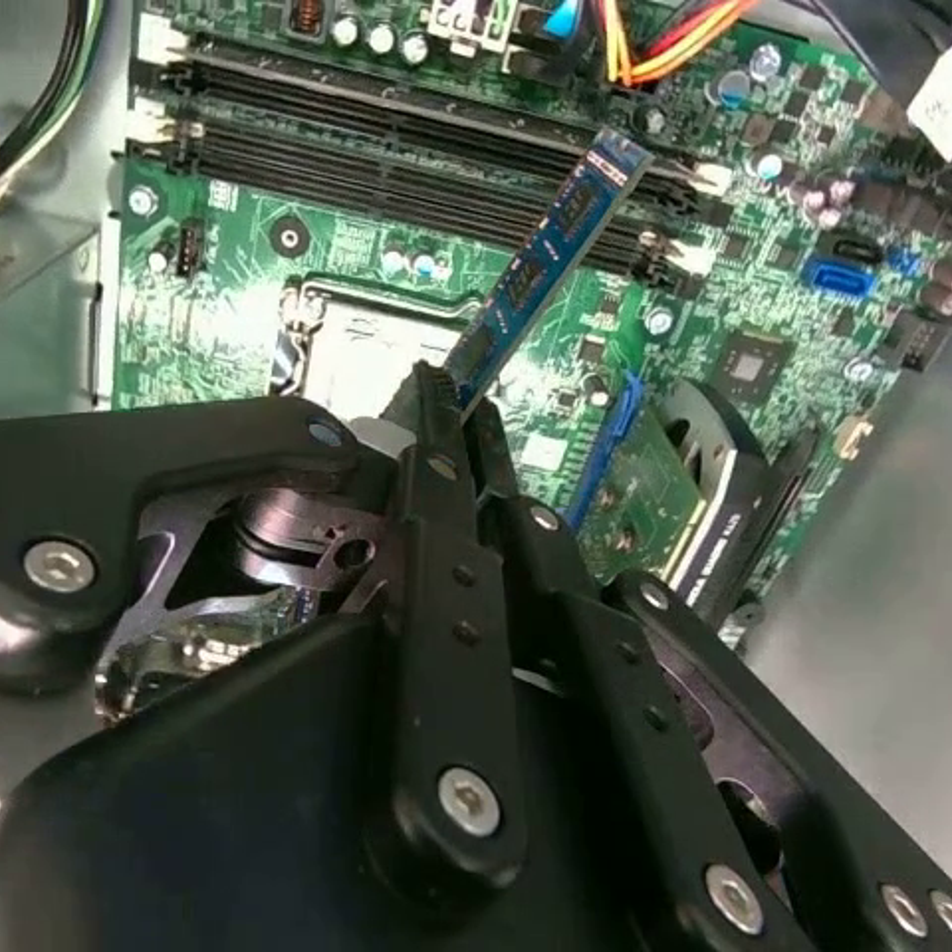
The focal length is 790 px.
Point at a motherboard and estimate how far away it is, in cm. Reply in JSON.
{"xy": [342, 163], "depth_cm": 21.7}
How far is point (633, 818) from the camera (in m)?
0.073
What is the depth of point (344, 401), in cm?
25.1
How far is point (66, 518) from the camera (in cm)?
7.8
